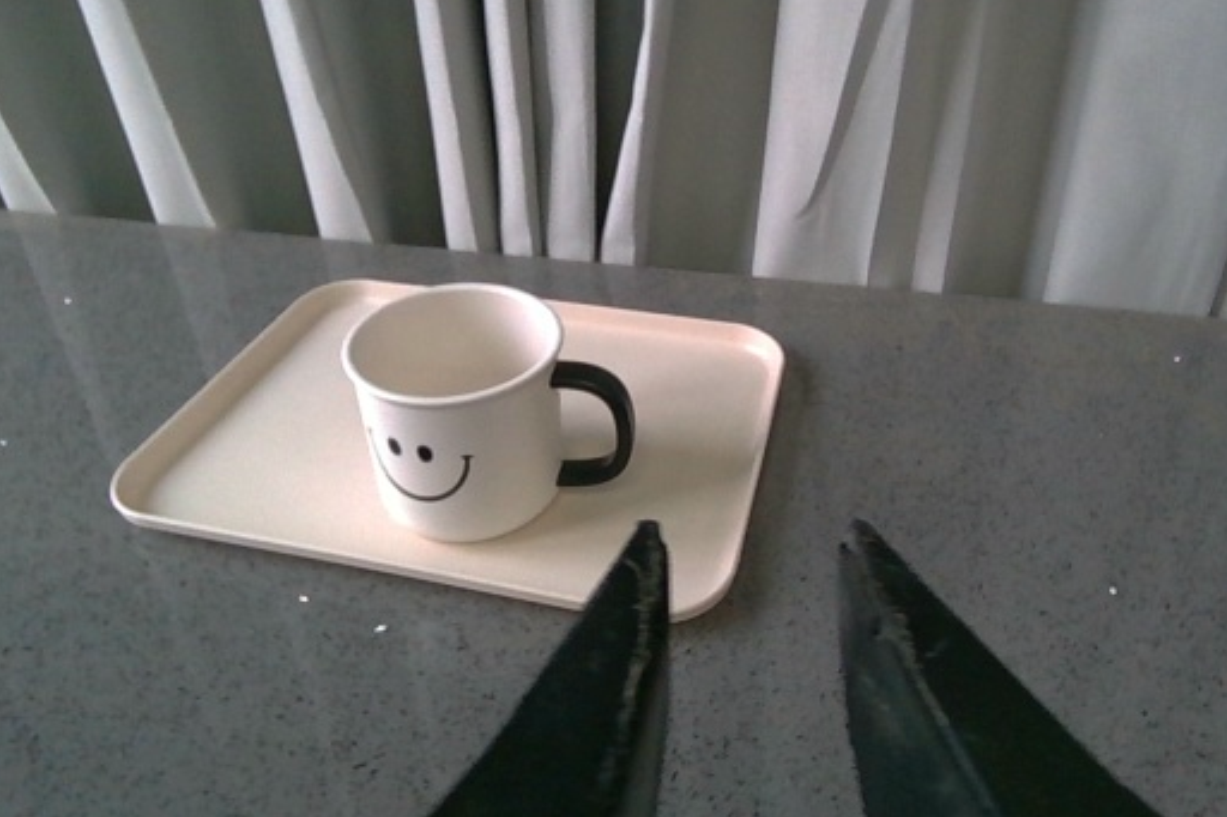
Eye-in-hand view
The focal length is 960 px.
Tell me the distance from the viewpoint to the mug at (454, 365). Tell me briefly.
The mug at (454, 365) has a depth from the camera of 46.4 cm.
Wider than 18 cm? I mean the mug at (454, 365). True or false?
False
